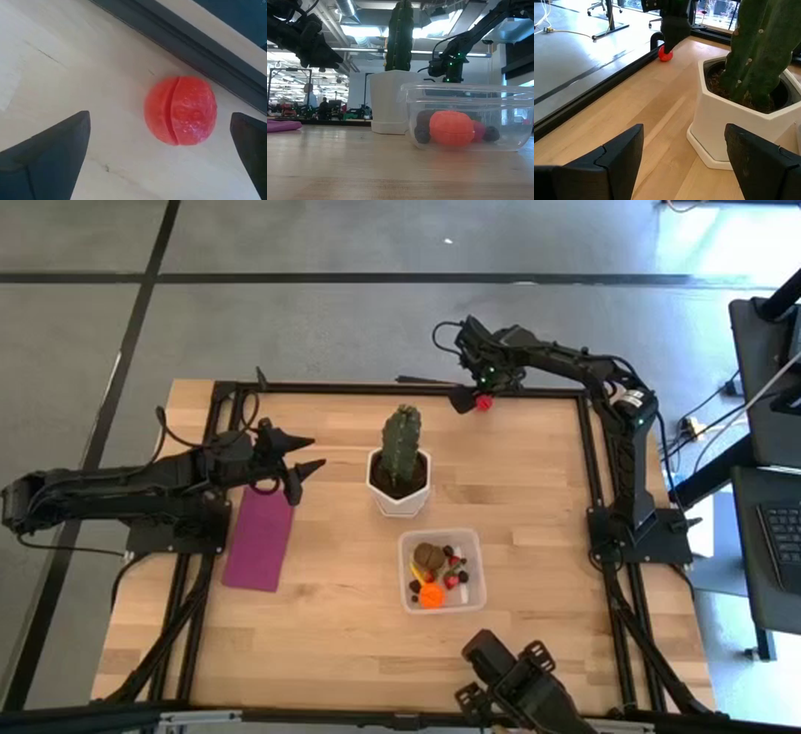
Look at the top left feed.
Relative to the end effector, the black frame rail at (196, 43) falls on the right.
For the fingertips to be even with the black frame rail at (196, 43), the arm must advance 3.5 cm.
